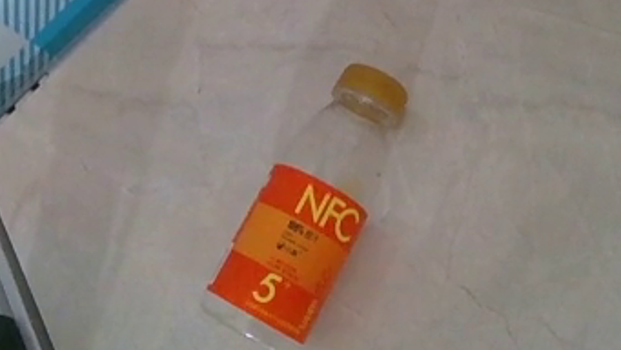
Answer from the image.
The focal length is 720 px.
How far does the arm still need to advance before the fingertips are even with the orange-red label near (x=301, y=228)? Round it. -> 0.22 meters
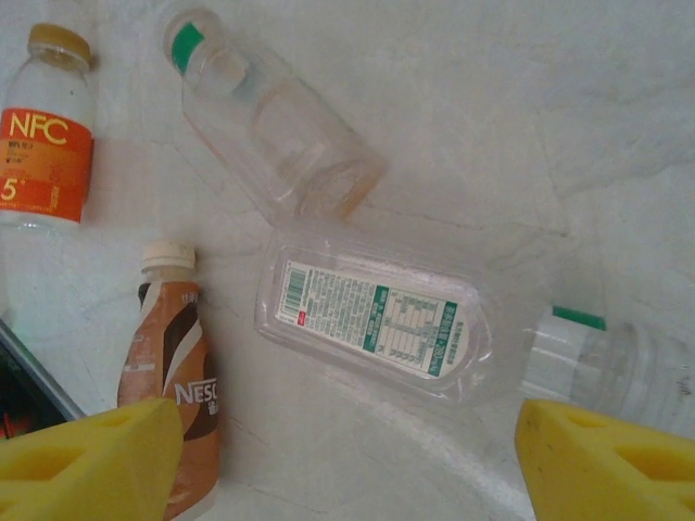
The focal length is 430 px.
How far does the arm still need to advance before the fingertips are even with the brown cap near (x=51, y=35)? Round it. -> 0.29 meters
